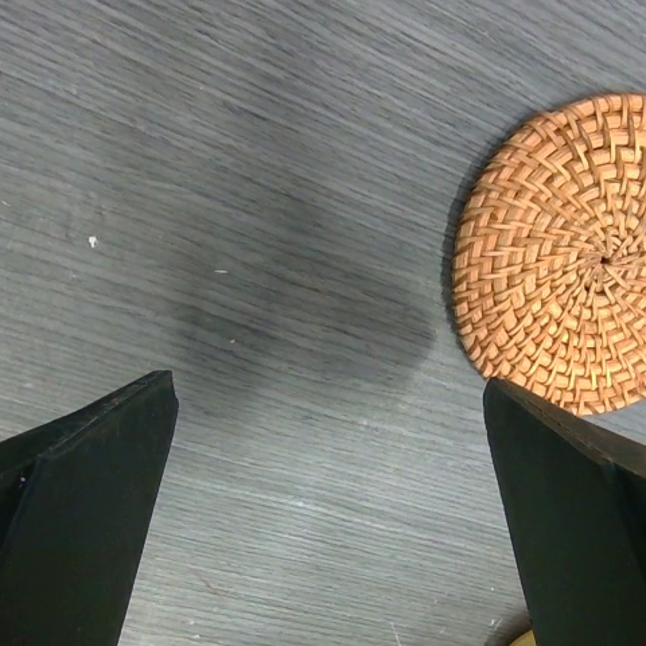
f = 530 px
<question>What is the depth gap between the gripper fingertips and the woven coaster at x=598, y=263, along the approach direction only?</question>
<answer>4 cm from the fingertips.</answer>
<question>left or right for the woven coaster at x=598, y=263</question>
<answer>Right.</answer>
